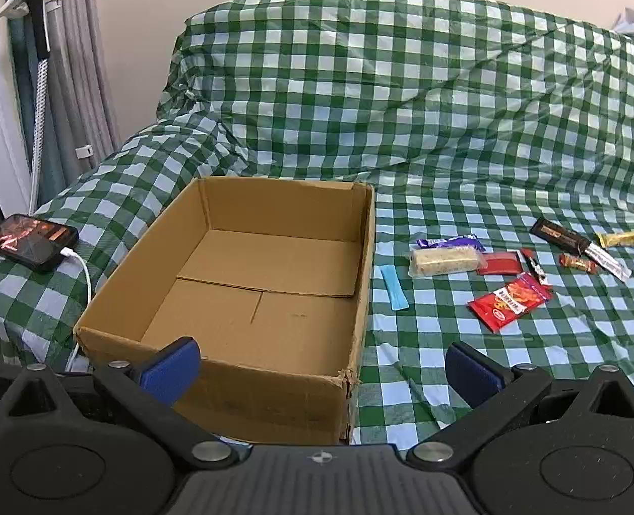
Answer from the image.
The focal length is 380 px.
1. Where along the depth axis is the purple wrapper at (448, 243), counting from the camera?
60.2 centimeters
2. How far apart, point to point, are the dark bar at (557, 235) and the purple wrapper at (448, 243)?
22.8 centimeters
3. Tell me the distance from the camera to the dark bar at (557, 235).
59.9 centimeters
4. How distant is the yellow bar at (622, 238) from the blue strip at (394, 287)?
50.9 centimeters
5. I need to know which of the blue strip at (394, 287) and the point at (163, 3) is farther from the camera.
the point at (163, 3)
